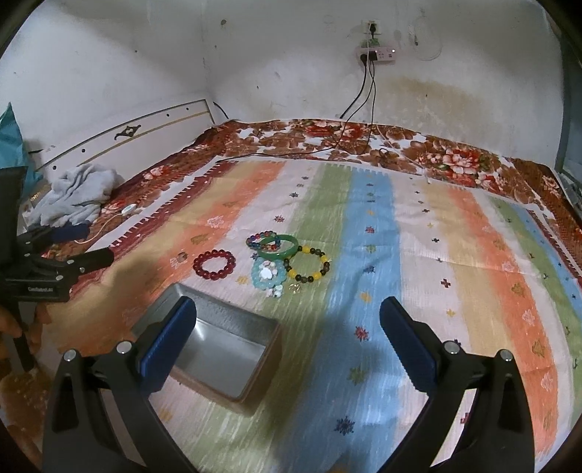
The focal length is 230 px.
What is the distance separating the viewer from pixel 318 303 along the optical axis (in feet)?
1.01

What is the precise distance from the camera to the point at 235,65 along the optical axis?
1012mm

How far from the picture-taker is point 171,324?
7.8cm

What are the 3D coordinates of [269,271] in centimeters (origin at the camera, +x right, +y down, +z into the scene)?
(-3.4, 5.6, 35.6)

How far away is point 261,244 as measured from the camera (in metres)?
0.42

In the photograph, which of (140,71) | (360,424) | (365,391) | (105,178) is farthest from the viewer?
(140,71)

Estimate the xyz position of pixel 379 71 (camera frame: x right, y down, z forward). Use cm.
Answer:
(41.8, -77.8, 80.4)

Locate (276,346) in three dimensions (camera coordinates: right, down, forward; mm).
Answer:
(-14, 106, 202)

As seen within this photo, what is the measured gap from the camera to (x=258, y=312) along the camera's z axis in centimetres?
29.9

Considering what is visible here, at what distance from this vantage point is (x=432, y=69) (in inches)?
26.96

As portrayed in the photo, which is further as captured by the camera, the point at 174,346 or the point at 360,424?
the point at 360,424

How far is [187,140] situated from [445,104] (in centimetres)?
133.0

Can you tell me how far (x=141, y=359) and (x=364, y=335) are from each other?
0.844 ft

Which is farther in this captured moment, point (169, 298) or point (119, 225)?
point (119, 225)

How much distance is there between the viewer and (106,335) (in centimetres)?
23.1

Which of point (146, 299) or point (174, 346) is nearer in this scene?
point (174, 346)

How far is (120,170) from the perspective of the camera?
0.73 metres

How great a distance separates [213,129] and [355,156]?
779 mm

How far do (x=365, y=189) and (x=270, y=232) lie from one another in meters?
0.31

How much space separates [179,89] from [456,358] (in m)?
1.42

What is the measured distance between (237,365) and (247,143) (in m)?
0.93

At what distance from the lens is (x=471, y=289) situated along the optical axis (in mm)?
293

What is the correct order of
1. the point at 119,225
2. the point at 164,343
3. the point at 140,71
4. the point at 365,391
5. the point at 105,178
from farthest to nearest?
1. the point at 140,71
2. the point at 105,178
3. the point at 119,225
4. the point at 365,391
5. the point at 164,343
